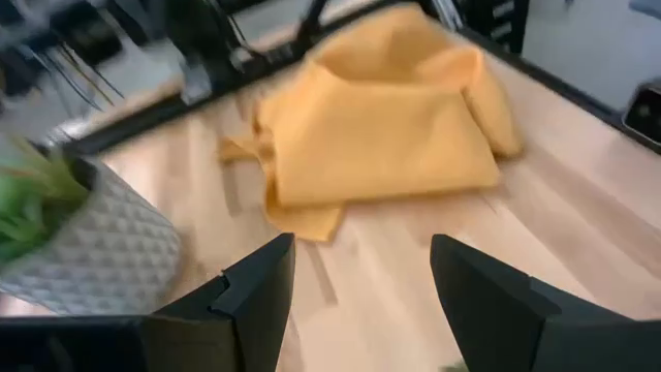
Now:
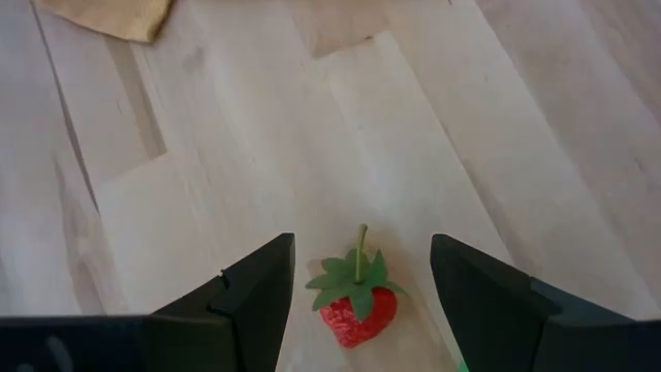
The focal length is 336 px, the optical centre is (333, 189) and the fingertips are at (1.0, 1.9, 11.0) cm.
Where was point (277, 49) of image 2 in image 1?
[399, 242]
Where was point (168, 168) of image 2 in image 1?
[341, 316]
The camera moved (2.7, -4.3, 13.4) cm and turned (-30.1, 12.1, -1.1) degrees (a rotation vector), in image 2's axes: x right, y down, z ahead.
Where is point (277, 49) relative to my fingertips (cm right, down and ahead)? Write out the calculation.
Match in image 1: (399, 242)
Lens distortion: small
With the camera's turn undone = (399, 242) rotated by (30.1, -12.1, 1.1) degrees = (328, 60)
Disparity in x = 328 − 277 = 51 px
Pixels from centre = 328 − 333 = -5 px
Depth = (focal length × move right − pixels from centre × move ahead) ÷ disparity = (336 × 2.7 − (-5) × 13.4) ÷ 51 = (907.2 − (-67)) ÷ 51 = 974.2 ÷ 51 = 19.1 cm
Right of the camera = (x − centre x) × depth ÷ focal length = (277 − 333) × 19.1 ÷ 336 = -3.2 cm
Down from the camera = (y − centre y) × depth ÷ focal length = (49 − 189) × 19.1 ÷ 336 = -8.0 cm
Offset = (right, down, depth) − fingertips = (-3.2, -8.0, 19.1) − (1.0, 1.9, 11.0) = (-4.2, -9.9, 8.1) cm
Between the fingers? no
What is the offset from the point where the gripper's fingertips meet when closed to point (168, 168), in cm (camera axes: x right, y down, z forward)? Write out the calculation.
Match in image 1: (341, 316)
Lens distortion: small
With the camera's turn undone = (341, 316) rotated by (30.1, -12.1, 1.1) degrees = (268, 133)
Disparity in x = 268 − 168 = 100 px
Pixels from centre = 268 − 333 = -65 px
Depth = (focal length × move right − pixels from centre × move ahead) ÷ disparity = (336 × 2.7 − (-65) × 13.4) ÷ 100 = (907.2 − (-871)) ÷ 100 = 1778.2 ÷ 100 = 17.8 cm
Right of the camera = (x − centre x) × depth ÷ focal length = (168 − 333) × 17.8 ÷ 336 = -8.7 cm
Down from the camera = (y − centre y) × depth ÷ focal length = (168 − 189) × 17.8 ÷ 336 = -1.1 cm
Offset = (right, down, depth) − fingertips = (-8.7, -1.1, 17.8) − (1.0, 1.9, 11.0) = (-9.7, -3.0, 6.8) cm
Between the fingers? no
